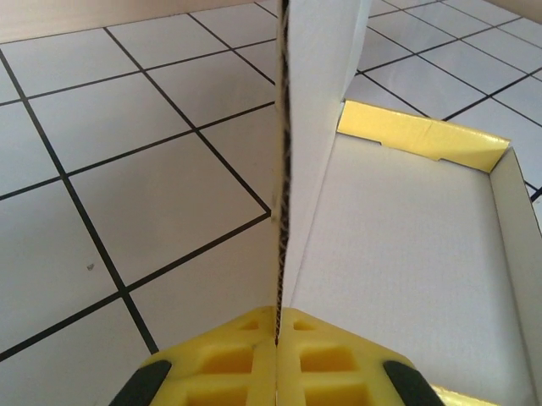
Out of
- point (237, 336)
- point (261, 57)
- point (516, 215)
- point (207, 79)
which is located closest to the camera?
point (237, 336)

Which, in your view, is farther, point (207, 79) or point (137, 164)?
point (207, 79)

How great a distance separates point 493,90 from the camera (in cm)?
37.0

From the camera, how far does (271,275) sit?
0.195 metres

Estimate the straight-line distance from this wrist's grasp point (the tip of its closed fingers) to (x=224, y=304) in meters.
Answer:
0.093

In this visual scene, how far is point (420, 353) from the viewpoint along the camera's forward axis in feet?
0.576

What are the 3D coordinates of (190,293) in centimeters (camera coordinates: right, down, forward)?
(-4.3, 4.8, 18.3)

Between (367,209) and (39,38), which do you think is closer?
(367,209)

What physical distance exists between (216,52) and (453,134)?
9.58 inches

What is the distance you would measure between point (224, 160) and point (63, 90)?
0.158 meters

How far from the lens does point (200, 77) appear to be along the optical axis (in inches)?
12.53

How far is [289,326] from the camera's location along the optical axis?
79mm

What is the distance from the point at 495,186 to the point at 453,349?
14.5 centimetres

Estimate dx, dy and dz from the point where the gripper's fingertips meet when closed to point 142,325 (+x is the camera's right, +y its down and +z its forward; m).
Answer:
(-0.066, 0.027, 0.075)

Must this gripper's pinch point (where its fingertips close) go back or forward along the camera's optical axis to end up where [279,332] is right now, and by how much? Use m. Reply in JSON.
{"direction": "back", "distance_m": 0.019}

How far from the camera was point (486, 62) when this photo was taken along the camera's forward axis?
1.356 feet

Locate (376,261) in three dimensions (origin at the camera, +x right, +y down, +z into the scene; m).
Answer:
(0.067, 0.036, 0.209)

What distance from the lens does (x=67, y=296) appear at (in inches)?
6.84

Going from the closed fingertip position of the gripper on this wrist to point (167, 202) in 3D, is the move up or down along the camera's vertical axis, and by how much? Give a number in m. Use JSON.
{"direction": "up", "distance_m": 0.036}

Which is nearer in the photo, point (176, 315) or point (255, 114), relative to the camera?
point (176, 315)

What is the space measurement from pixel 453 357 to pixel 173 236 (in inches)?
6.70

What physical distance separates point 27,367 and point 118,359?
3.9cm

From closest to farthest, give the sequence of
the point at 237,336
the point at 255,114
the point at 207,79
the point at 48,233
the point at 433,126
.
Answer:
the point at 237,336
the point at 48,233
the point at 433,126
the point at 255,114
the point at 207,79

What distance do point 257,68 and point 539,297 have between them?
11.63 inches

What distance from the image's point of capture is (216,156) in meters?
0.253

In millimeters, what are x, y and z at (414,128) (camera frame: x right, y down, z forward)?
(115, -60, 264)

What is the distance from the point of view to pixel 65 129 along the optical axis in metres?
0.253
